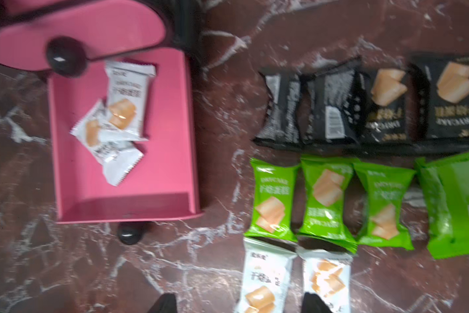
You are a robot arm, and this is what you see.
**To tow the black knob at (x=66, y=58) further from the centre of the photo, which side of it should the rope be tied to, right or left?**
Left

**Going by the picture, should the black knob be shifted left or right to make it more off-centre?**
Left

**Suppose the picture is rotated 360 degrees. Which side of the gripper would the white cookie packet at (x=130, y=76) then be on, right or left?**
Left

